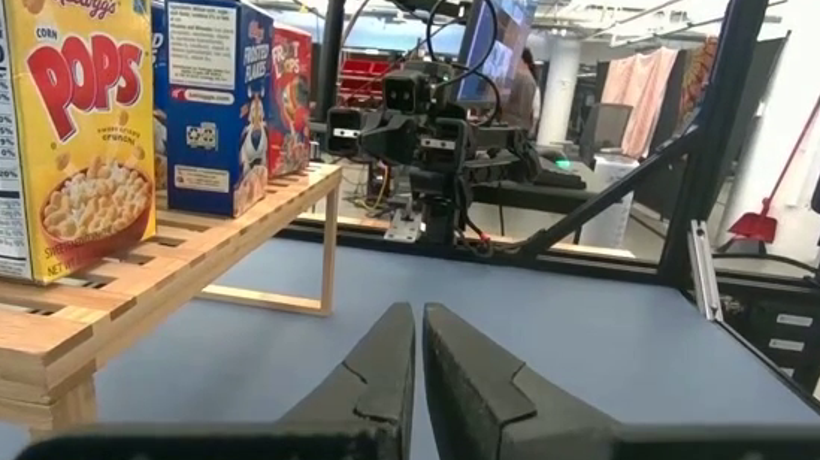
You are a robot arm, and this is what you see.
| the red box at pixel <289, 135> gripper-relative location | Left 80 mm; up 1 mm; forward 297 mm |
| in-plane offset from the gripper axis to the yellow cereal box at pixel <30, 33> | Left 121 mm; up 65 mm |
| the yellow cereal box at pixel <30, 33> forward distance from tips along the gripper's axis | 70 mm |
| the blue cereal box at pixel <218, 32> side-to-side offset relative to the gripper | Left 93 mm |
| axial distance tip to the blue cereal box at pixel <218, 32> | 179 mm |
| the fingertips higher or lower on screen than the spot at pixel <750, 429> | Higher |
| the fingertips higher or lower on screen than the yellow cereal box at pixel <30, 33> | Lower |
